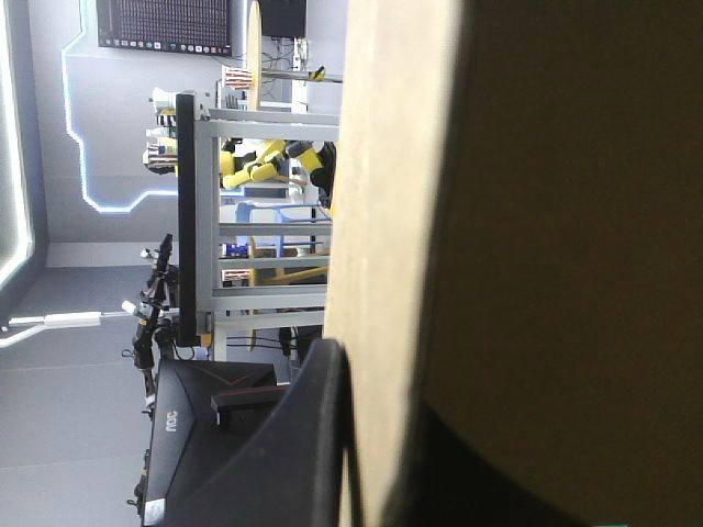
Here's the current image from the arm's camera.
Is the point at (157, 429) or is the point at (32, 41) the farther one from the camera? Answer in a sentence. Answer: Looking at the point at (157, 429) and the point at (32, 41), the one further back is the point at (32, 41).
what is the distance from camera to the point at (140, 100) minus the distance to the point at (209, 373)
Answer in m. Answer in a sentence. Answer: The front-to-back separation from the point at (209, 373) back to the point at (140, 100) is 2.5 m.
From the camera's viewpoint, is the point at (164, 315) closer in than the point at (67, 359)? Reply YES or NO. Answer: YES
